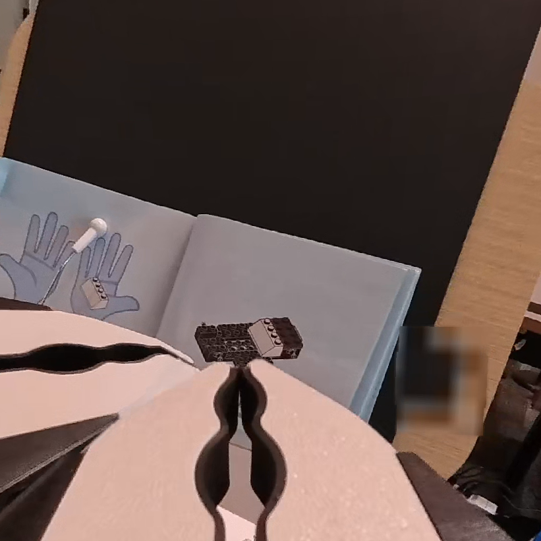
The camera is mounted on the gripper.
Query: please estimate depth for the spot at (420, 276)
Measure in cm. Answer in a sentence.
Result: The distance from the camera to the spot at (420, 276) is 30.2 cm.
Query: please estimate depth for the spot at (199, 427)
Measure in cm. Answer in a sentence.
Result: The distance from the camera to the spot at (199, 427) is 9.7 cm.
Query: please estimate depth for the spot at (374, 482)
Measure in cm. Answer in a sentence.
Result: The distance from the camera to the spot at (374, 482) is 8.4 cm.
